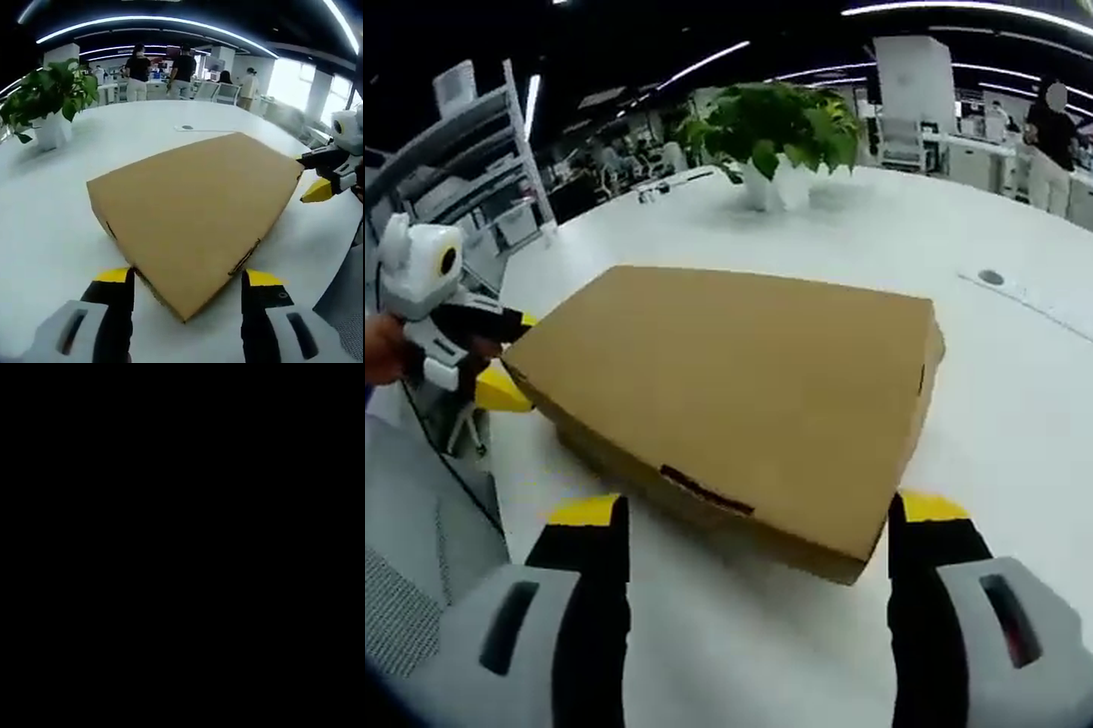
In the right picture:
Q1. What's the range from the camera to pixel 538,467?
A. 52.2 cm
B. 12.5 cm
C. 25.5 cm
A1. C

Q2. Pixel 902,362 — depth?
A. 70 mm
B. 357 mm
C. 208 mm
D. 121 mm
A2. D

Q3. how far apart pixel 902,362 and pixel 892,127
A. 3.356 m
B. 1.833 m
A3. A

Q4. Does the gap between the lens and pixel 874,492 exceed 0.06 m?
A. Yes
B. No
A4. A

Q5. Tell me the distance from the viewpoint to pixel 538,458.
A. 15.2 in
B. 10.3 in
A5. B

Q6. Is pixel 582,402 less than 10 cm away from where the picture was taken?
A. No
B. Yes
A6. A

